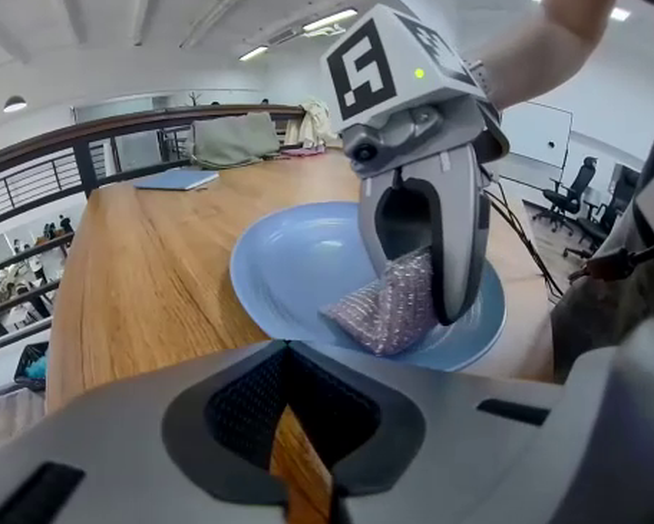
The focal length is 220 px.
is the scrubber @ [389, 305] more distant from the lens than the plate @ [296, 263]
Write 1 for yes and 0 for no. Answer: 0
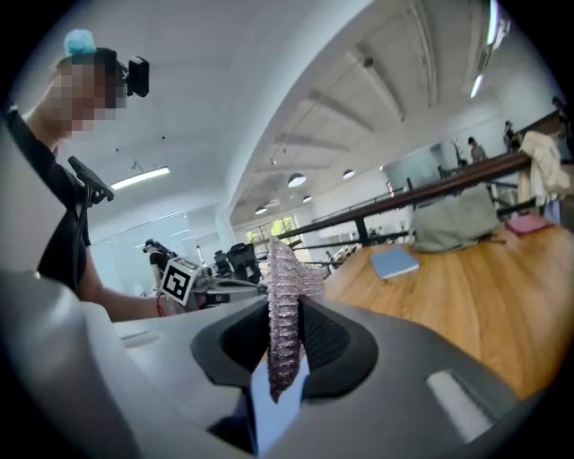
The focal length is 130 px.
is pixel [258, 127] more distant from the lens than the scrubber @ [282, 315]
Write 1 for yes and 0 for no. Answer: 1
